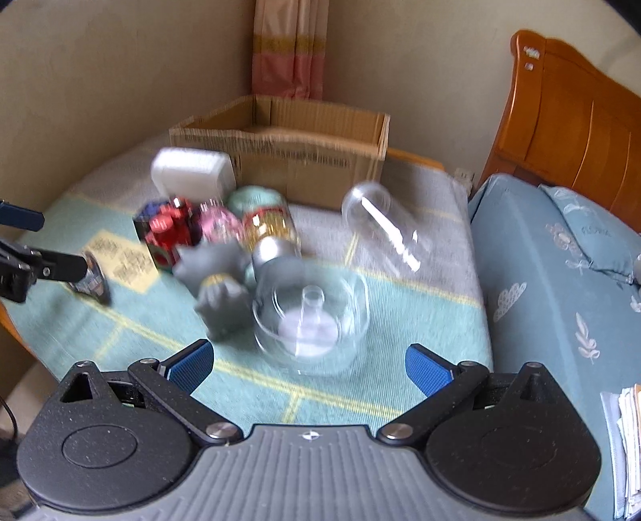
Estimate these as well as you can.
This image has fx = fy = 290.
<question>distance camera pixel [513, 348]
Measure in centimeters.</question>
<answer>Around 51.0 centimeters.</answer>
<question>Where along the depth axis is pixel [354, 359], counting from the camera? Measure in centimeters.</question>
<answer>Around 20.5 centimeters.</answer>
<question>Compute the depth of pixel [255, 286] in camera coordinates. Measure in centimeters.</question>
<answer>Around 22.3 centimeters.</answer>
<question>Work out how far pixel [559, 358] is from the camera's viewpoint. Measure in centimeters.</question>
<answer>Around 35.9 centimeters.</answer>
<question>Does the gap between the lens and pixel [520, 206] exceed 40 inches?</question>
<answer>No.</answer>
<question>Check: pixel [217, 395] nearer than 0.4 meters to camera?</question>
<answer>Yes.</answer>
